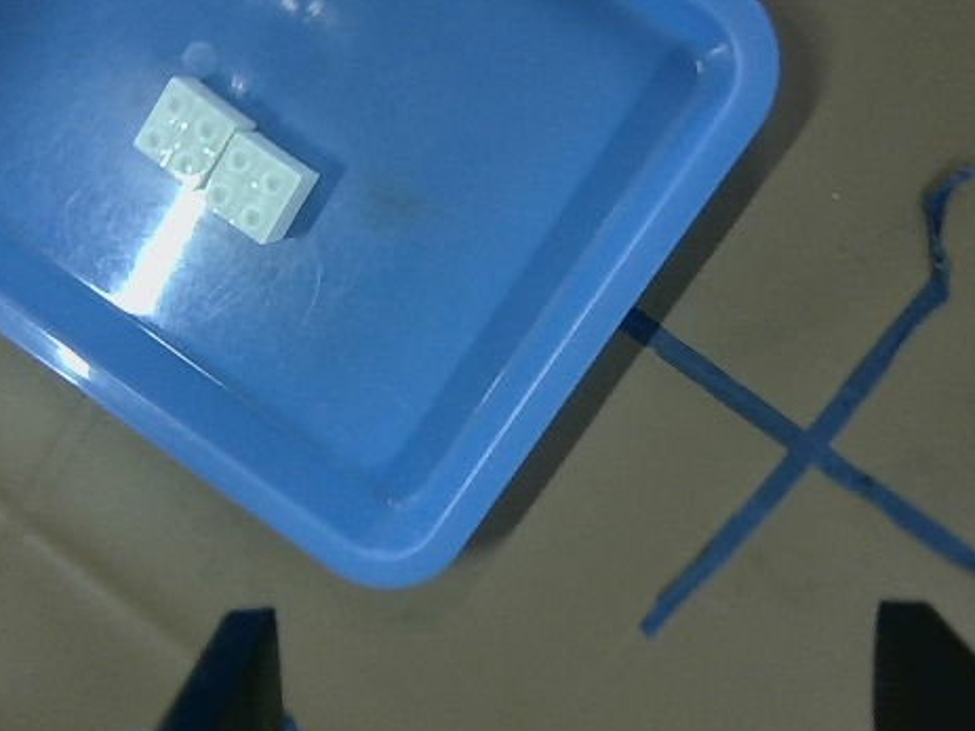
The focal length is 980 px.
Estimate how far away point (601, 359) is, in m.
0.382
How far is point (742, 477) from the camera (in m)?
0.379
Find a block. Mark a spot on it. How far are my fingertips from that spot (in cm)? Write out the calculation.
Where the fingertips would meet: at (571, 624), depth ≈ 16.0 cm
Block: at (257, 188), depth ≈ 37.9 cm
Ahead = object depth - fingertip depth = 37.9 - 16.0 = 21.9 cm
Right of the fingertips ≈ -10.5 cm
Down from the fingertips ≈ -9.0 cm
Straight-line distance = √(ahead² + right² + down²) = √(21.9² + (-10.5)² + (-9.0)²) = 25.9 cm
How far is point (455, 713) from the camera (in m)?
0.415
